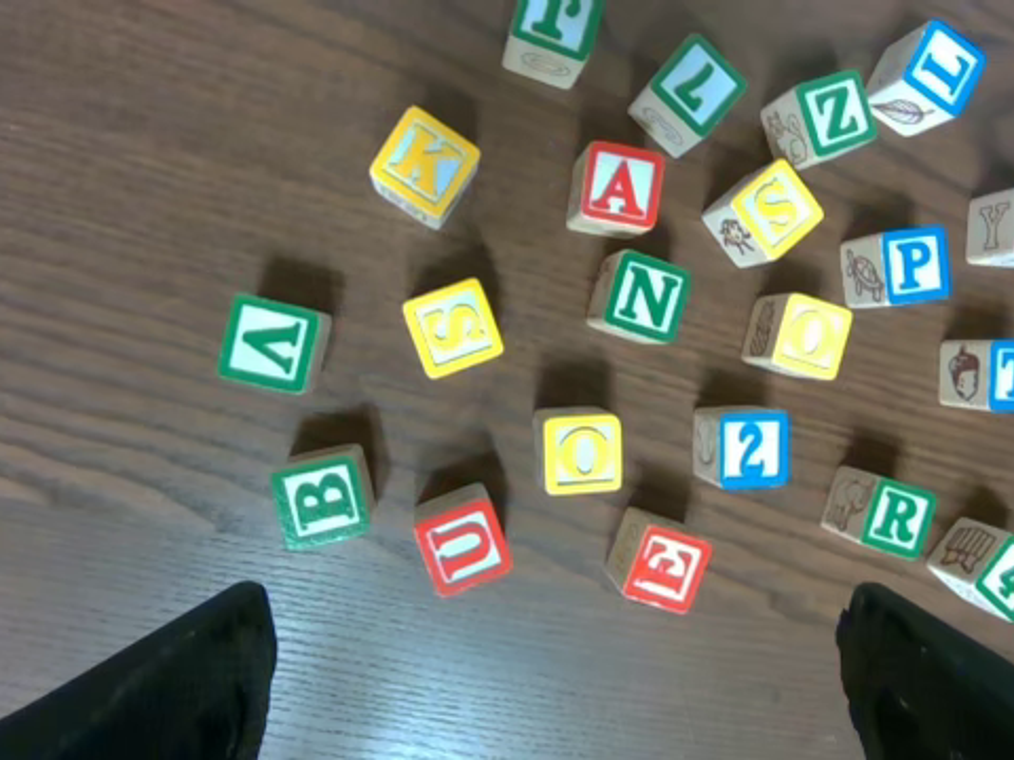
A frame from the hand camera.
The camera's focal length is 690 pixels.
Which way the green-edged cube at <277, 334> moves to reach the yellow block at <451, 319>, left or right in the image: right.
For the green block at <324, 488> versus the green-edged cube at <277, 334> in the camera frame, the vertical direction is down.
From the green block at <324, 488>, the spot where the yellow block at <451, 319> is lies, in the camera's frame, 4.5 centimetres right, 6.1 centimetres up and 0.5 centimetres forward.
